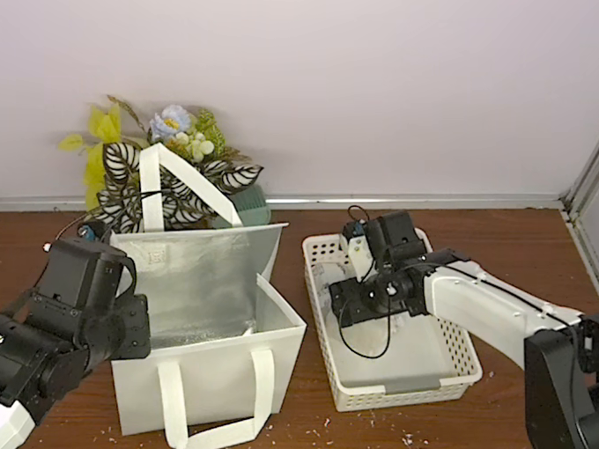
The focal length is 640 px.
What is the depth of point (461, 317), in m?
0.68
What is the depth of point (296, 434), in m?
0.94
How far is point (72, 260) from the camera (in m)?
0.54
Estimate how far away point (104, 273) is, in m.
0.56
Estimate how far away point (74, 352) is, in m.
0.53
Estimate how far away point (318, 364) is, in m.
1.00
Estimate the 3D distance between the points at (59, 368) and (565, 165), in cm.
105.9
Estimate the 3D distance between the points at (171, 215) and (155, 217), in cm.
10.1
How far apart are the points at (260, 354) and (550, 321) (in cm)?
32.1
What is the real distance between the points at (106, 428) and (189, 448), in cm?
24.2
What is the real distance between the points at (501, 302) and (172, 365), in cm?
36.7
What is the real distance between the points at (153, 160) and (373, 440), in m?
0.51
